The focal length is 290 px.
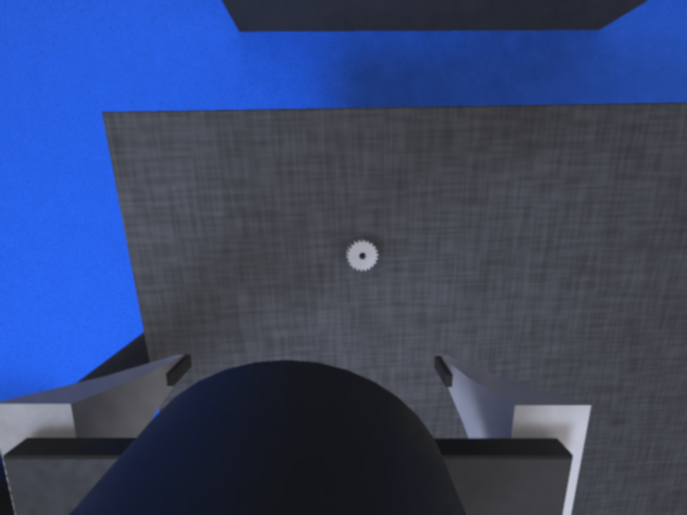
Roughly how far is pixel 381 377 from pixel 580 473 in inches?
13.16

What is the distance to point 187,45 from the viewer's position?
2.647ft

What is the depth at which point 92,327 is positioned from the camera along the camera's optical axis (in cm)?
96.8

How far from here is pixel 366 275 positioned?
0.336 m

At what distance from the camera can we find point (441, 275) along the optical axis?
1.116ft

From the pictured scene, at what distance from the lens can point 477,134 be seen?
1.011 feet

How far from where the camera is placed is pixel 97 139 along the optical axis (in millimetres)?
847

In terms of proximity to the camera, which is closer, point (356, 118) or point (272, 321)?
point (356, 118)

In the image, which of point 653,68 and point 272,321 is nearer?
point 272,321

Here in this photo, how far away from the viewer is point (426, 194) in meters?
0.319

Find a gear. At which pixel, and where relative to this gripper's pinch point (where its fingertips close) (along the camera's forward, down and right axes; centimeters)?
(363, 259), offset (19.4, -4.1, 3.4)

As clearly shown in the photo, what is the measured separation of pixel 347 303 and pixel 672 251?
1.288ft

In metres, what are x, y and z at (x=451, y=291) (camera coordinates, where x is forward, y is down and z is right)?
(0.345, 0.040, 0.128)

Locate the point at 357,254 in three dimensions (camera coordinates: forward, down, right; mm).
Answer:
(315, -4, 15)

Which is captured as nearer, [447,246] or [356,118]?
[356,118]

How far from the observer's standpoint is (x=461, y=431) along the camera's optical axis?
389mm

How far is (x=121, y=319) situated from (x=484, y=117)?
1.159 m

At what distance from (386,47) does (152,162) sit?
2.626ft
